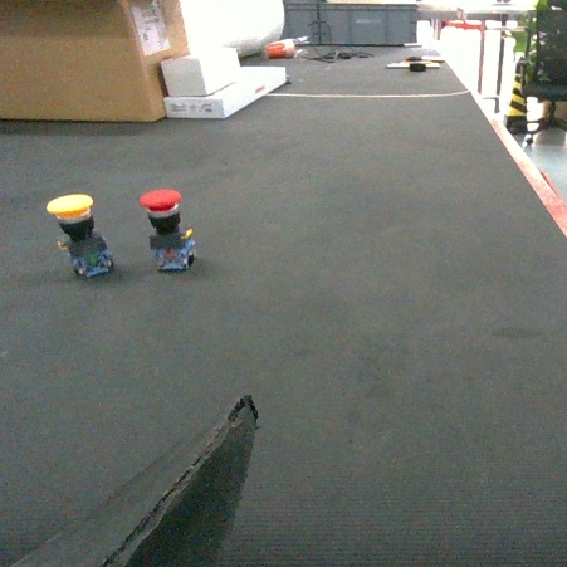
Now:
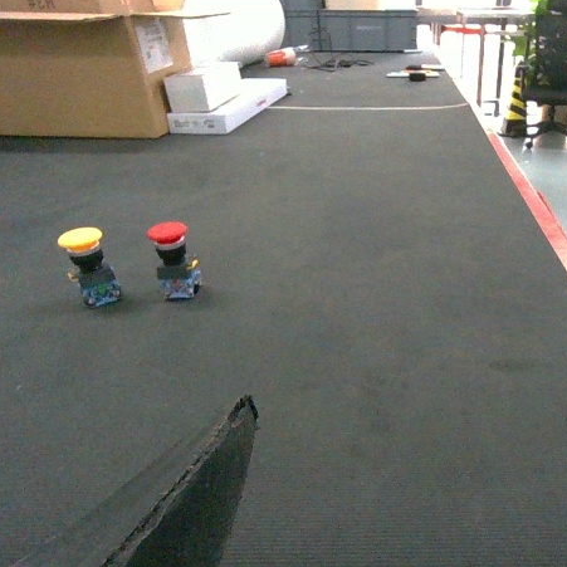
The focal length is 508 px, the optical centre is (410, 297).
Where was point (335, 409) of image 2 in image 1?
[333, 374]
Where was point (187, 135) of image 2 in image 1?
[185, 119]
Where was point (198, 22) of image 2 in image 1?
[194, 3]
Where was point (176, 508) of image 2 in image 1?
on the gripper
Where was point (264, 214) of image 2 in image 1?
[262, 192]
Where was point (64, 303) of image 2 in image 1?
[54, 273]
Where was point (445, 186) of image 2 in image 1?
[446, 167]
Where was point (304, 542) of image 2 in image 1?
[300, 504]
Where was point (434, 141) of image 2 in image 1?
[434, 125]
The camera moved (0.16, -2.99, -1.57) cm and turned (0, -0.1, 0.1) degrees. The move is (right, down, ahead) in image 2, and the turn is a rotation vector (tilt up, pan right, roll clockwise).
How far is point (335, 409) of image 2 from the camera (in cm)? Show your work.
Match in image 1: (333, 374)
Lens distortion: small
Corrected for the turn = (333, 374) rotated by (0, 0.1, -0.1) degrees = (334, 374)
Parallax in y = 374 − 409 = -35 px
Pixels from centre = 374 − 297 = 77 px
Depth = (focal length × move down − pixels from centre × move ahead) / parallax = (508 × (-2.99) − 77 × (-1.57)) / (-35) = (-1518.92 − (-120.89)) / (-35) = -1398.03 / (-35) = 39.9 cm
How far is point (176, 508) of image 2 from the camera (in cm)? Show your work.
Match in image 1: it moves with the camera, so can't triangulate
Depth by eye ≈ 7.1 cm
